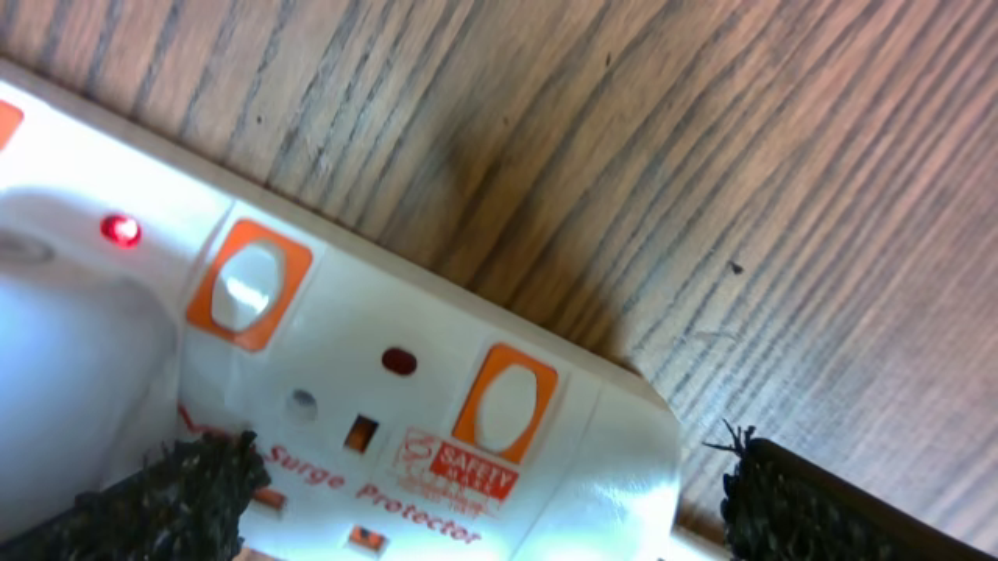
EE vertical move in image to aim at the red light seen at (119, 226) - Up.
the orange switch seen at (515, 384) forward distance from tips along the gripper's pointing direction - 0.01 meters.
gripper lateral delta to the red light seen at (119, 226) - Left by 0.07 meters.
